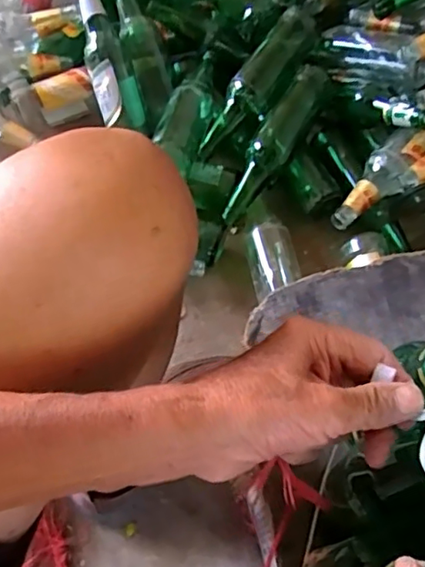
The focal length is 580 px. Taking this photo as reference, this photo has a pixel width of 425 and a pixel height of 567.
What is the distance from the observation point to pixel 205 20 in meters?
1.010

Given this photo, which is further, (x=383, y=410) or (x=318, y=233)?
(x=318, y=233)

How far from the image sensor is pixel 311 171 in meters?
0.943

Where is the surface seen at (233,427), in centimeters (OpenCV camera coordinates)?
(1.0, 7.1, 28.1)

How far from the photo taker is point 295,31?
36.61 inches

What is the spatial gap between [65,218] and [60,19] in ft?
2.676

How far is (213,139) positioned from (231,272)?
21.4 centimetres

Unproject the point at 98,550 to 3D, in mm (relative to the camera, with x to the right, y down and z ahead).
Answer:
(-141, 329, 698)

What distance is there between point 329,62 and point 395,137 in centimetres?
21.1

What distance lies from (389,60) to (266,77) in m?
0.207

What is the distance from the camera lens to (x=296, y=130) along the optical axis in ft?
2.963

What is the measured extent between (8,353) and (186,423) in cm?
9.6

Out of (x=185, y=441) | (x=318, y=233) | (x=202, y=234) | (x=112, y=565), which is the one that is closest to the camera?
(x=185, y=441)

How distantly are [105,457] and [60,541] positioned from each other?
502 mm

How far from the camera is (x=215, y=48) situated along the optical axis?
0.994m

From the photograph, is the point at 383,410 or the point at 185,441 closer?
the point at 185,441

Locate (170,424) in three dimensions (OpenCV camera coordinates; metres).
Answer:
(-0.020, 0.068, 0.274)

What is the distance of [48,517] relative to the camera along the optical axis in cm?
70.0

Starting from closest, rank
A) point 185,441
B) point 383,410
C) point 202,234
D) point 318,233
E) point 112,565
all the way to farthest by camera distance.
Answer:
point 185,441 < point 383,410 < point 112,565 < point 202,234 < point 318,233

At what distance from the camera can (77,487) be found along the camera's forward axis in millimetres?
276

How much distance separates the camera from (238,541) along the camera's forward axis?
71.1cm

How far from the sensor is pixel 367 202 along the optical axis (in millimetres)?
835
